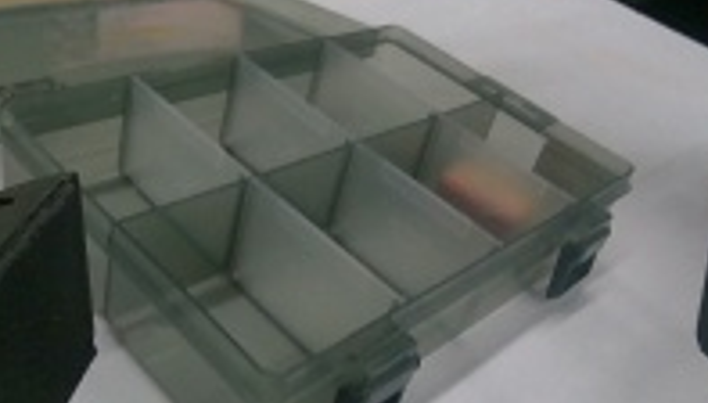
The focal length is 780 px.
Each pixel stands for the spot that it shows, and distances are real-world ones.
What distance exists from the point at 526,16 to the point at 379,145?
0.32 m

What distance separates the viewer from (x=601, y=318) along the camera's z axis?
0.974 feet

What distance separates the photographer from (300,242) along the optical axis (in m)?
0.23

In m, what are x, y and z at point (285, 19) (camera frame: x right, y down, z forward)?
(-0.037, -0.096, 0.412)

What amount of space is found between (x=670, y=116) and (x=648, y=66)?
0.07 metres

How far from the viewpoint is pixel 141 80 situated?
0.877 feet

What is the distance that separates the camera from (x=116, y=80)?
0.26m

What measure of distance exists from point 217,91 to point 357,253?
84 mm

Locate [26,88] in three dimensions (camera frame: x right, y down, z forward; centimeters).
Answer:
(-10.2, -3.5, 23.7)

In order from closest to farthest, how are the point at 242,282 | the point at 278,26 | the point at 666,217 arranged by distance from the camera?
1. the point at 242,282
2. the point at 666,217
3. the point at 278,26

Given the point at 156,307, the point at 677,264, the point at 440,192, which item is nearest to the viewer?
the point at 156,307

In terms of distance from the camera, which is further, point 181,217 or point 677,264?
point 677,264

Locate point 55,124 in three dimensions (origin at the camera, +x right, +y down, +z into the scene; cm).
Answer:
(-9.7, -2.5, 24.9)

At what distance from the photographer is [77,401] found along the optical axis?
0.20 m

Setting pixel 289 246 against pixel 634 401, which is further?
pixel 634 401

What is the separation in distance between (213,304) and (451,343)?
0.08 meters

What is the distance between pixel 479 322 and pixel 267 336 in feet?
0.26

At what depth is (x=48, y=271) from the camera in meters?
0.08

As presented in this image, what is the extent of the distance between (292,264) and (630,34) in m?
0.43

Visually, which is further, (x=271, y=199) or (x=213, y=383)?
(x=271, y=199)

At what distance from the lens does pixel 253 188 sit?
23.4 cm

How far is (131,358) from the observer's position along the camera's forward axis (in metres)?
0.22

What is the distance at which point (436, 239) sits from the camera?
258mm
